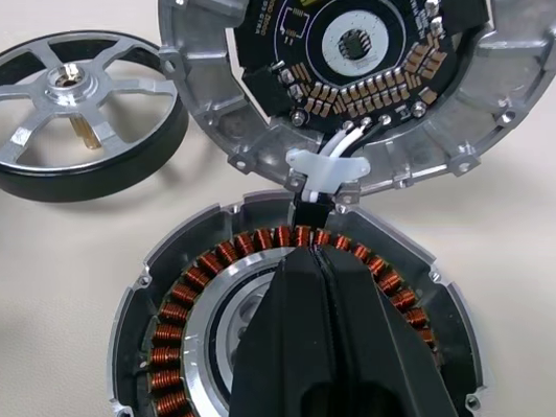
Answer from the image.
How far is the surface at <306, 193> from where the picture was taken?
12.5 centimeters from the camera.

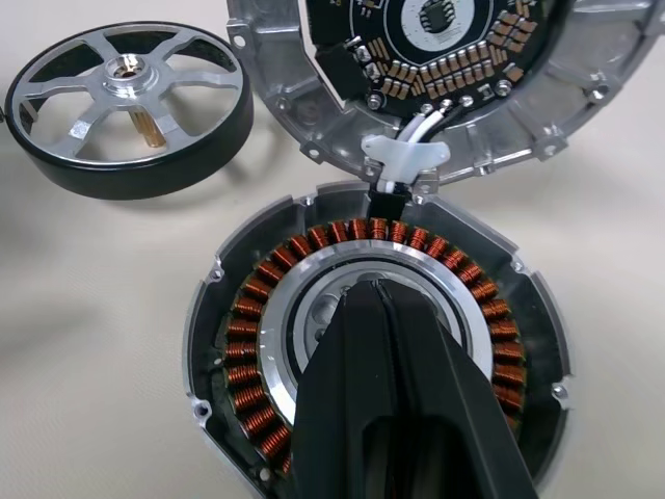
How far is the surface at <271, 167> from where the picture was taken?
17.1 centimeters from the camera.

